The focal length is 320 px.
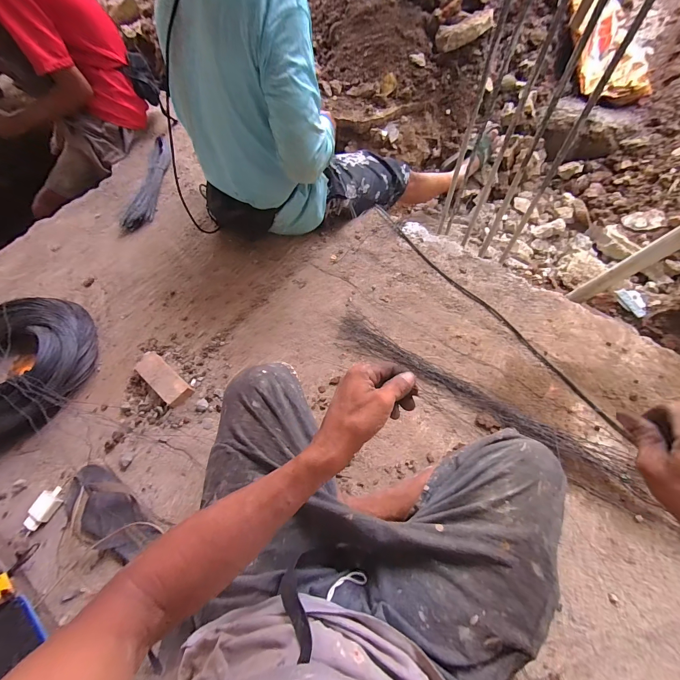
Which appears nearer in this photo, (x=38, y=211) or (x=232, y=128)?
(x=232, y=128)

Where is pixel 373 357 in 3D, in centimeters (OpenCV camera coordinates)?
(7.9, 4.1, 74.1)

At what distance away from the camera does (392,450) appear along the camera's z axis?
2.126ft

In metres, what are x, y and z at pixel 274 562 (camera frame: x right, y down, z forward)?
(-0.086, 0.293, 0.418)

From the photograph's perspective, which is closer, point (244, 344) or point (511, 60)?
point (244, 344)

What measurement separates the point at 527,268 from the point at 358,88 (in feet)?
2.976

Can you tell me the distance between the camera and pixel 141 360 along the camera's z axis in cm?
72.5

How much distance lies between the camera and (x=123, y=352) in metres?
0.758

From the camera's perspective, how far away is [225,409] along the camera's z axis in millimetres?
475

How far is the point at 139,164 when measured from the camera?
1055mm

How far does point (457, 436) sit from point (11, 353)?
3.215 feet

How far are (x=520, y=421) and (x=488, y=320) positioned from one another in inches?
9.68

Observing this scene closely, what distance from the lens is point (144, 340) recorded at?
0.770m

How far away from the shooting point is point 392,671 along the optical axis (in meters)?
0.353

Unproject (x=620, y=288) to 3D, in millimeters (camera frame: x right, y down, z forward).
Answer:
(886, -164, 1005)

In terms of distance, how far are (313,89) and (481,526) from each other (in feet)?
2.438

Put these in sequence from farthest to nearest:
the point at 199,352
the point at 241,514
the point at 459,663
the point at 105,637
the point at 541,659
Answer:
the point at 199,352, the point at 541,659, the point at 459,663, the point at 241,514, the point at 105,637

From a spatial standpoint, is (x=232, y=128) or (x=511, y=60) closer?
(x=232, y=128)

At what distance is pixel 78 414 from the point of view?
675 mm

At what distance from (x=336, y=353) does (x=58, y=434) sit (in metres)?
0.601

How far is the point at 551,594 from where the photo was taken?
0.387 meters

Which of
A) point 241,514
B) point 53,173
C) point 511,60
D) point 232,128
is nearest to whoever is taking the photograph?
point 241,514

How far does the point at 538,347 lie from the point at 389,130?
946 mm
